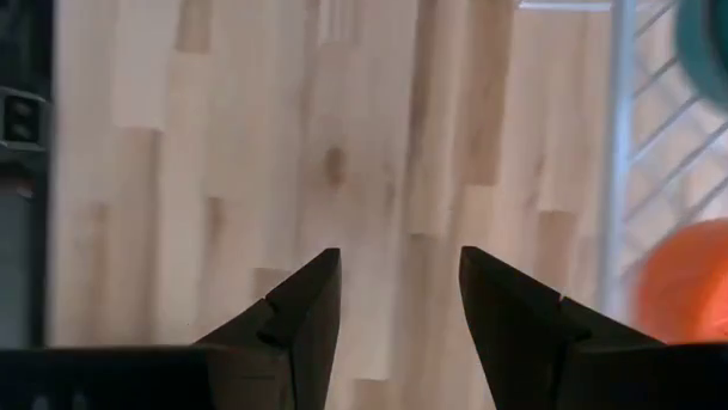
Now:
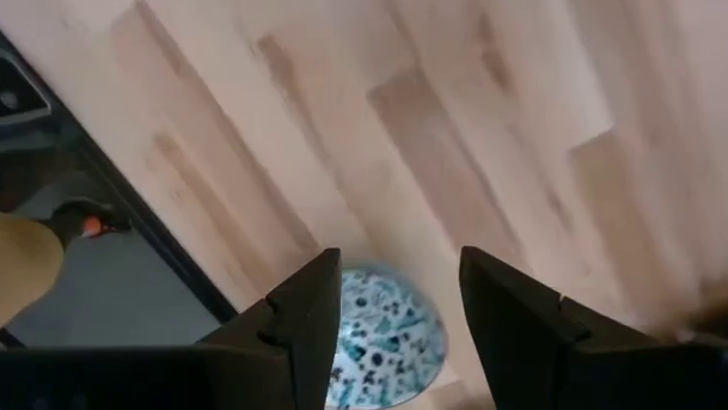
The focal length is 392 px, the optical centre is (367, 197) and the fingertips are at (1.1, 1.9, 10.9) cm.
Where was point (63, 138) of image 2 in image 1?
[37, 166]
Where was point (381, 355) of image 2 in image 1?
out of view
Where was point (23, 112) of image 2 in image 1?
[24, 142]
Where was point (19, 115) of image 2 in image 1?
[22, 143]
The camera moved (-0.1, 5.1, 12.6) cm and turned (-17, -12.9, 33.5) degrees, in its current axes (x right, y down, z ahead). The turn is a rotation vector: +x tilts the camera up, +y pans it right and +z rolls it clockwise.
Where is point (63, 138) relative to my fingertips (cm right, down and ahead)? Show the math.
In image 1: (37, 166)
Lens distortion: small
Without the rotation = (37, 166) rotated by (17, 12.9, -33.5) degrees = (163, 206)
Parallax in x = 163 - 63 = 100 px
Pixels from centre = 163 - 367 = -204 px
Depth = (focal length * move right - pixels from centre * move ahead) / parallax = (392 * (-0.1) - (-204) * 12.6) / 100 = (-39.2 - (-2570.4)) / 100 = 2531.2 / 100 = 25.3 cm
Right of the camera ~ -19.9 cm
Down from the camera ~ -3.9 cm
Offset = (right, down, depth) - fingertips = (-19.9, -3.9, 25.3) - (1.1, 1.9, 10.9) = (-21.0, -5.8, 14.4) cm
Is that point where the fingertips would close? no
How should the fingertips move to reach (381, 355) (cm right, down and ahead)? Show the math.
In image 1: out of view, so can't triangulate
Depth by eye ~ 30.9 cm
Right of the camera = (x - centre x) * depth / focal length = (381 - 367) * 30.9 / 392 = 1.1 cm
Down from the camera = (y - centre y) * depth / focal length = (355 - 197) * 30.9 / 392 = 12.5 cm
Offset = (right, down, depth) - fingertips = (1.1, 12.5, 30.9) - (1.1, 1.9, 10.9) = (0.0, 10.6, 20.0) cm
Is that point where the fingertips would close? no
